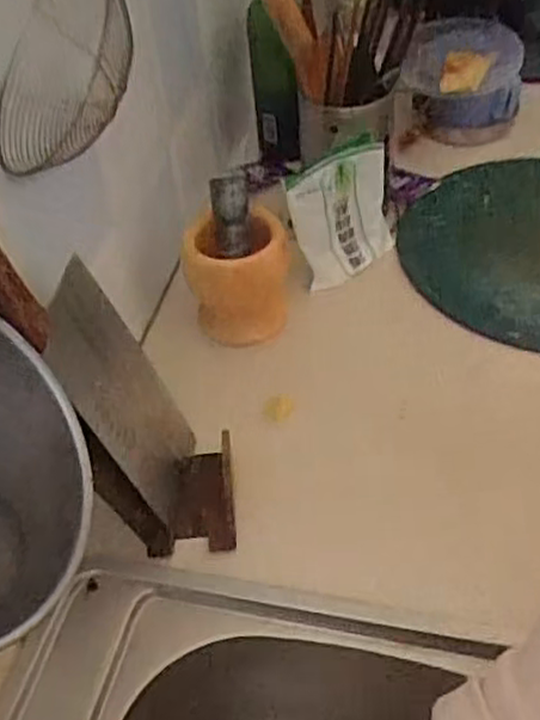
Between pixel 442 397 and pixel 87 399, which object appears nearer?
pixel 87 399

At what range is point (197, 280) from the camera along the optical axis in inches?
28.95

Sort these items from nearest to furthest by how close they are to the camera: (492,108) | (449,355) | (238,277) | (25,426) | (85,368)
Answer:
(25,426) → (85,368) → (238,277) → (449,355) → (492,108)

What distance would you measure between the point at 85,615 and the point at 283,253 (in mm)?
376

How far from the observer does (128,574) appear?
610 millimetres

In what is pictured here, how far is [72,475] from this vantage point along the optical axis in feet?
1.340

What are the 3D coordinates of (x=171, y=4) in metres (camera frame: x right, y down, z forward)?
(-0.107, -0.384, 0.865)

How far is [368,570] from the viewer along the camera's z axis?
955mm

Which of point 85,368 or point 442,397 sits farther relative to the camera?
point 442,397

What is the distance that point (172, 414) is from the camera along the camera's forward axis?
2.056 ft

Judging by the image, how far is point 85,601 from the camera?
0.601m

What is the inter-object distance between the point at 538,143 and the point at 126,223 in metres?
0.562

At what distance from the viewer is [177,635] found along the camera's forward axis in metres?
0.575

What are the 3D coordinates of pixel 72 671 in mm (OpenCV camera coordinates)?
(-148, 234, 592)

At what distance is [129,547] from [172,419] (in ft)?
0.363

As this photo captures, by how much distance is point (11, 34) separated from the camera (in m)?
0.492

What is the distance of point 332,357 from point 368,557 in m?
0.263

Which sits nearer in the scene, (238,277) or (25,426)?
(25,426)

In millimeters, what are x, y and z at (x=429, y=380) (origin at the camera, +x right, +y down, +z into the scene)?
(179, 23, 900)

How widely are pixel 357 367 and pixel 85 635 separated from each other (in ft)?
1.364

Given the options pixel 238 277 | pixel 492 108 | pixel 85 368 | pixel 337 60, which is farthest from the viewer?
pixel 492 108

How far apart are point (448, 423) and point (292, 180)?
34.9 centimetres

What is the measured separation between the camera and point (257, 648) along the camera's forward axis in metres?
0.588
